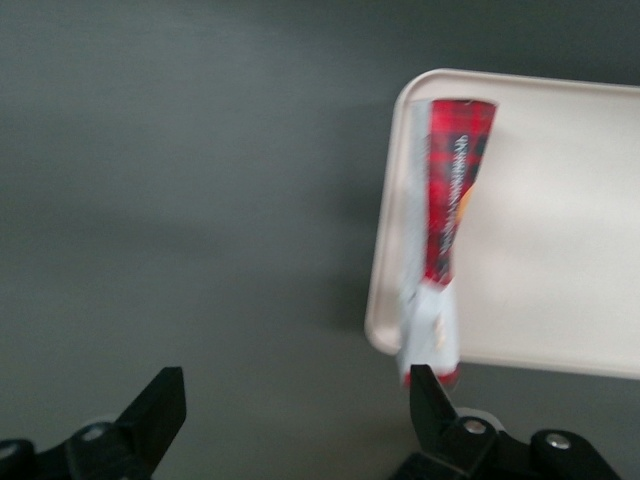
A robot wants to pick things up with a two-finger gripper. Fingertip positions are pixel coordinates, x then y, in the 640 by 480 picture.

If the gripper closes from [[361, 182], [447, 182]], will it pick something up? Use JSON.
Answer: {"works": false, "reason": "finger_hits_object"}

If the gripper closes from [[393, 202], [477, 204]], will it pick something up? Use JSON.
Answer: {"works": true}

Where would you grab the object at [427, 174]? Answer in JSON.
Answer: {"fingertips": [[396, 237], [457, 243]]}

